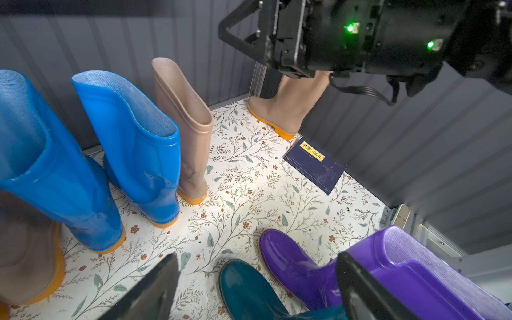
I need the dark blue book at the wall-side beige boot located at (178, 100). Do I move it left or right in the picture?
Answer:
left
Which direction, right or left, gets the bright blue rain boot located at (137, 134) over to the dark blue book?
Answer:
right
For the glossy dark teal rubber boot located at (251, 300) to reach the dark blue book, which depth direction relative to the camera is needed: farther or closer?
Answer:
farther
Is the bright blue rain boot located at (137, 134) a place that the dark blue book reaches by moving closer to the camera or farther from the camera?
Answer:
closer
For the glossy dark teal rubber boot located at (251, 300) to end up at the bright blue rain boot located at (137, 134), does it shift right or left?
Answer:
left
